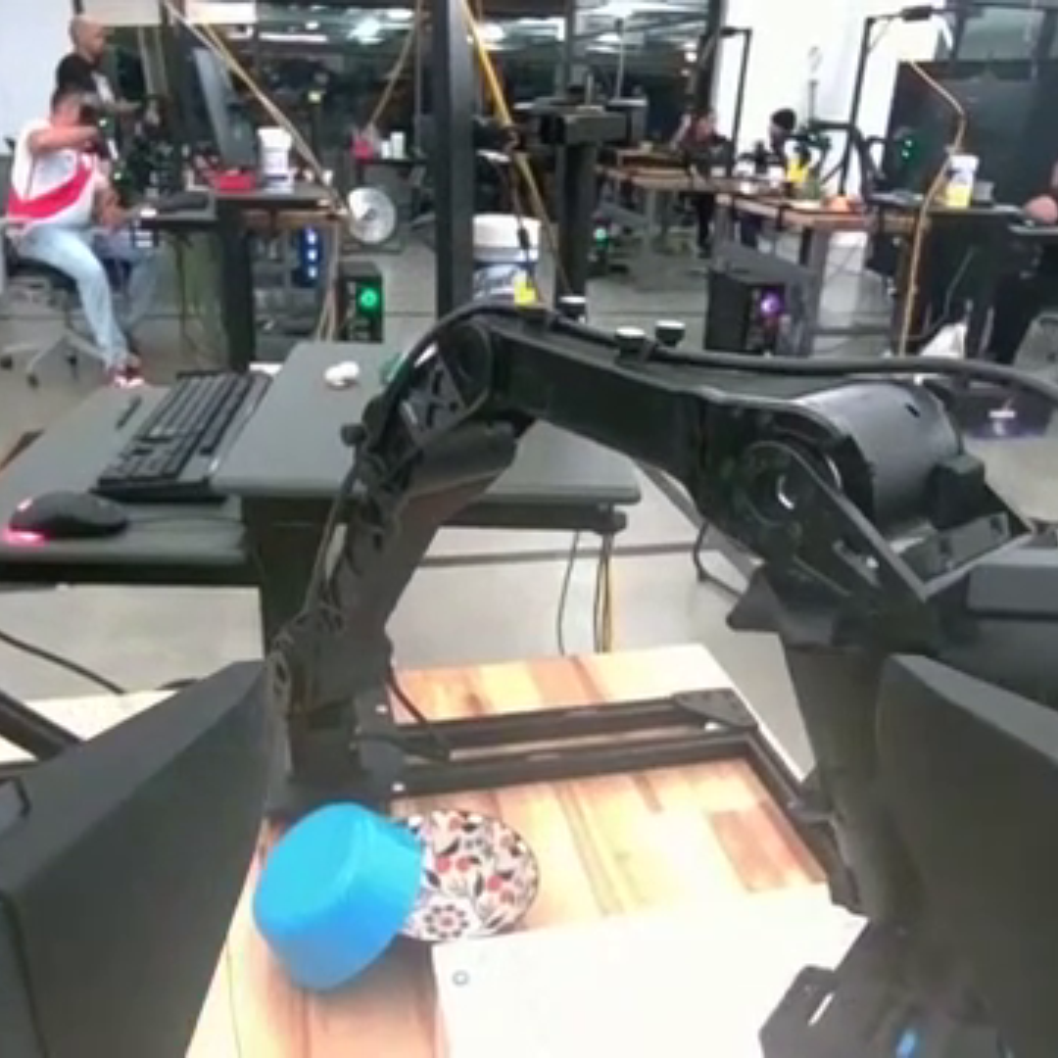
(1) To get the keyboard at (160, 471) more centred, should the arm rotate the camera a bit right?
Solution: no
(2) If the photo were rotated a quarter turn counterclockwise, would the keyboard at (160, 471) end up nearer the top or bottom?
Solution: bottom
